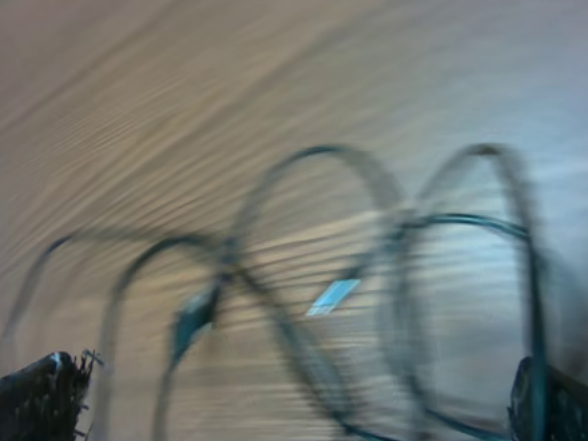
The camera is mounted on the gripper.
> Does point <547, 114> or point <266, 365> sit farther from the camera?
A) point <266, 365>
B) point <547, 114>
A
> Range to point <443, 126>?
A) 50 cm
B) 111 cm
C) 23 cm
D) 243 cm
C
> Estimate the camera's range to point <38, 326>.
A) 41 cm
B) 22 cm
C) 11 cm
A
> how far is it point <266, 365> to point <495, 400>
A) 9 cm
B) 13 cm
B
